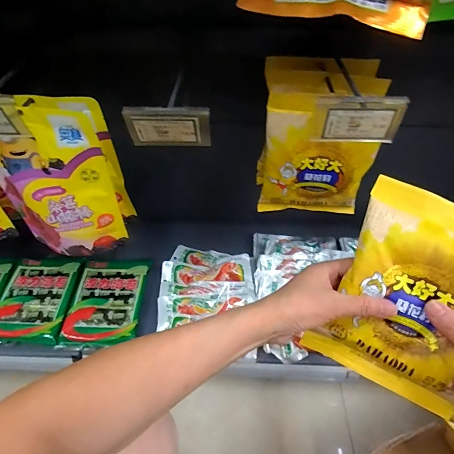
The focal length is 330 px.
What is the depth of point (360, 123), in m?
0.315
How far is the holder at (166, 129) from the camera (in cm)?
33.5
